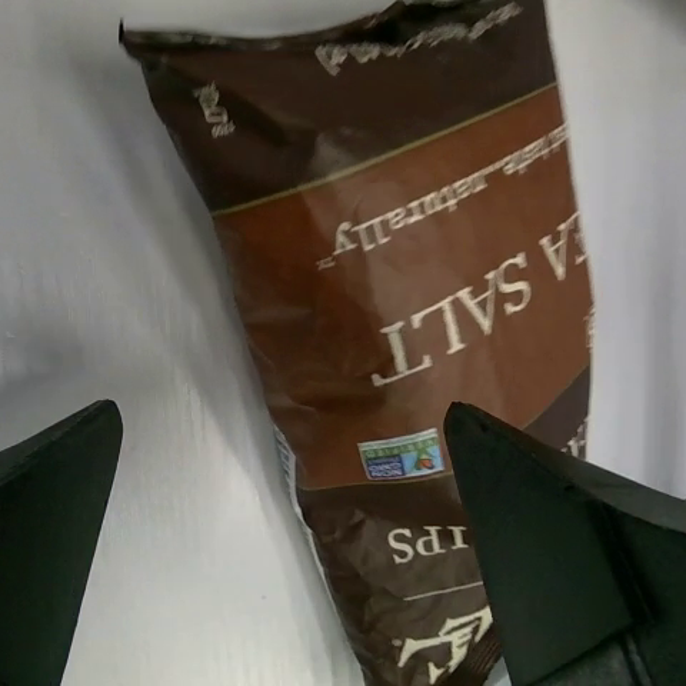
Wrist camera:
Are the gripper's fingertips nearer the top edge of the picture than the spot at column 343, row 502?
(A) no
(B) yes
(B)
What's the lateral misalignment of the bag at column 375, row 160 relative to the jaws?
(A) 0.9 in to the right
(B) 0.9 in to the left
(A)
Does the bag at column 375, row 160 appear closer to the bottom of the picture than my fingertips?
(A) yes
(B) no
(B)
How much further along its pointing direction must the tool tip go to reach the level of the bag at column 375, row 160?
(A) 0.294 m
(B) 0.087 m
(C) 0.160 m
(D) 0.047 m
(D)
